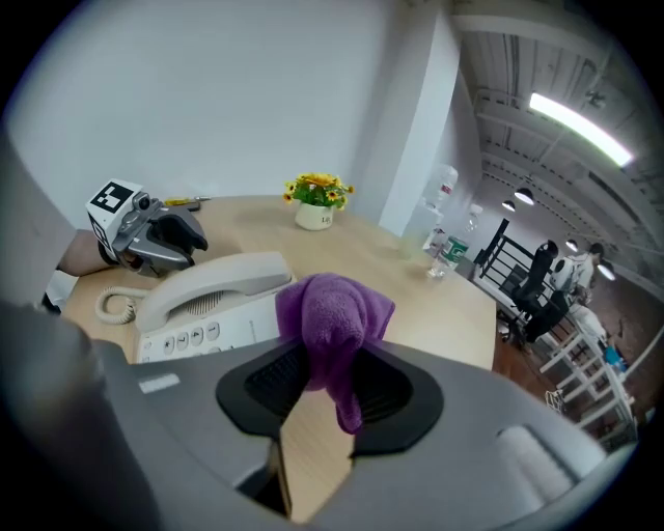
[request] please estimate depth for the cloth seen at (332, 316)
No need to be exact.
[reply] 4 inches from the camera.
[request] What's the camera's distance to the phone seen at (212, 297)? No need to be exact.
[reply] Depth: 6 inches.
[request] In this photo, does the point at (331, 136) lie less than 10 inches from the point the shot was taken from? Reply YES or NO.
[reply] NO
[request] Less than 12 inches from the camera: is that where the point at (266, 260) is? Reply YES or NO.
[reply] YES
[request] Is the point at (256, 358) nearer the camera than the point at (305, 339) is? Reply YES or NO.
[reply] YES
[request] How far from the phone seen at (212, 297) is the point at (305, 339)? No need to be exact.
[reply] 5 inches
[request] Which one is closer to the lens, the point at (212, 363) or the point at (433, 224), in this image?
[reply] The point at (212, 363) is closer.
